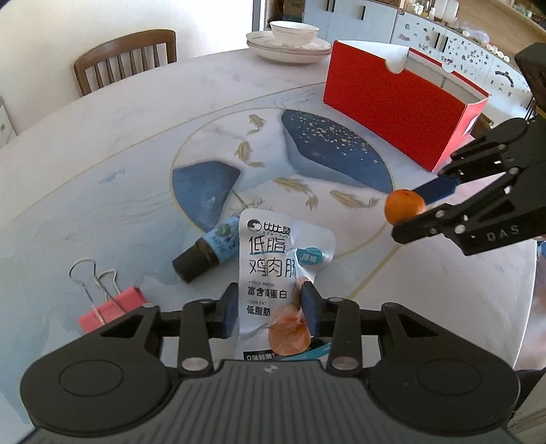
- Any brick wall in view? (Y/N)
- N
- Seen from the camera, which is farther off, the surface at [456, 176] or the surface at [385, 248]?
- The surface at [385, 248]
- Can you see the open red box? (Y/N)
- Y
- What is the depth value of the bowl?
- 45.0 centimeters
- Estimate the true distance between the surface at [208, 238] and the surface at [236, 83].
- 33.8 centimeters
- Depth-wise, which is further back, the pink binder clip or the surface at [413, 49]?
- The surface at [413, 49]
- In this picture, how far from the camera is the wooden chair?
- 71.8 centimeters
